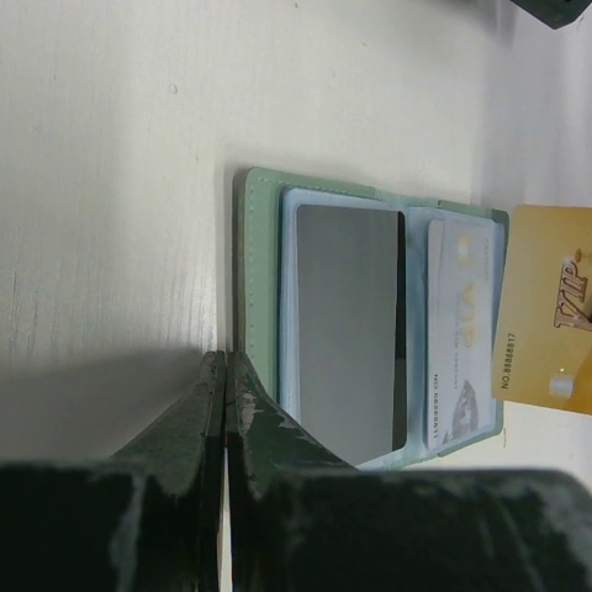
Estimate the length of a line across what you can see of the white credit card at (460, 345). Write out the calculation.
Real size ≈ 8.9 cm
Edges: (460, 220), (460, 443)
Size in pixels = 443 - 220 = 223 px
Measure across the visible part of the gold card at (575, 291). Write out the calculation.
Real size ≈ 8.4 cm
Edges: (557, 408), (589, 208)
Size in pixels = √((589 - 557)² + (408 - 208)²) = 203 px
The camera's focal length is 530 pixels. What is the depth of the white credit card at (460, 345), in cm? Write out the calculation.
Depth = focal length × real size / size in pixels = 530 × 8.9 / 223 = 21.2 cm
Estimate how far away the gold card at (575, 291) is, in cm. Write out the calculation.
Depth = focal length × real size / size in pixels = 530 × 8.4 / 203 = 21.9 cm
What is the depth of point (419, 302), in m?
0.20
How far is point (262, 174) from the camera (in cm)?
15.9
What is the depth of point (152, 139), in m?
0.14
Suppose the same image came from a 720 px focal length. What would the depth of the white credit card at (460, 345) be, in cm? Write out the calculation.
Depth = focal length × real size / size in pixels = 720 × 8.9 / 223 = 28.7 cm
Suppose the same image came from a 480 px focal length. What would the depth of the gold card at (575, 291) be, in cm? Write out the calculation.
Depth = focal length × real size / size in pixels = 480 × 8.4 / 203 = 19.9 cm
